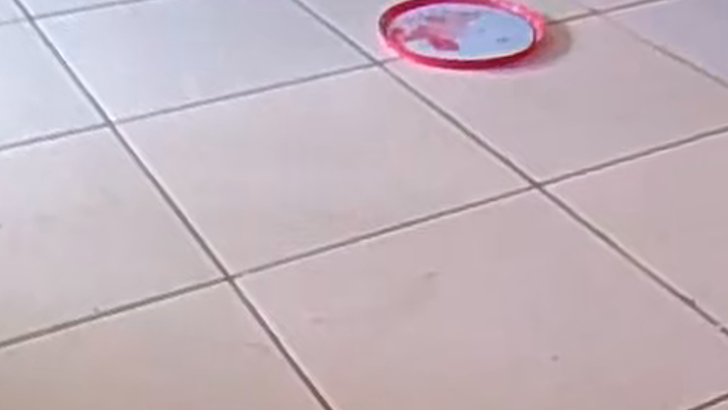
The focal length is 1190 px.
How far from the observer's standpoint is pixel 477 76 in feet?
4.438

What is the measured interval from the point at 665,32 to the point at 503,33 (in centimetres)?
36.4

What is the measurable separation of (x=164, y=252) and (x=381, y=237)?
18.6 cm

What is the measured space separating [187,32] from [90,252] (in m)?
0.580

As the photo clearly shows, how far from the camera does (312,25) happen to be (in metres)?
1.550

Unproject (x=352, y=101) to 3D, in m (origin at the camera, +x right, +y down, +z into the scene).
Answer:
(-0.012, -0.112, 1.279)

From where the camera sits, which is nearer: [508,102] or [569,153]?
[569,153]

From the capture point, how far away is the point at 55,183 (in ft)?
3.650

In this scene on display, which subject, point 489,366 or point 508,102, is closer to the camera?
point 489,366

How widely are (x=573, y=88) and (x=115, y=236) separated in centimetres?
56.9

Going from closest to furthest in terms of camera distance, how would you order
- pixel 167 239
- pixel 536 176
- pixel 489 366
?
pixel 489 366 → pixel 167 239 → pixel 536 176

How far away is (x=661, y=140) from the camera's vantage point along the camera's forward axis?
1221 mm

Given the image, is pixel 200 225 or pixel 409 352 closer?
pixel 409 352

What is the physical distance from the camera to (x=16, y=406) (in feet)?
2.759

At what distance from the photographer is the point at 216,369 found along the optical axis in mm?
882

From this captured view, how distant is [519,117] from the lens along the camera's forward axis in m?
1.259

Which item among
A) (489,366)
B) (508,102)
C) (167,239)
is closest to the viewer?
(489,366)

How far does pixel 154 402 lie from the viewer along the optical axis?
0.847 meters

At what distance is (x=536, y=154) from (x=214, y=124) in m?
0.334

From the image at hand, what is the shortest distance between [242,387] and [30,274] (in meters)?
0.229

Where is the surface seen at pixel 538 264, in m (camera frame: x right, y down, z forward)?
(0.151, 0.052, 1.025)

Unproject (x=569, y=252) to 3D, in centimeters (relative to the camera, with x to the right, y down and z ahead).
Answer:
(17.8, 4.1, 102.4)

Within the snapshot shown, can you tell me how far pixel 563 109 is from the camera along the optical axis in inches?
50.27
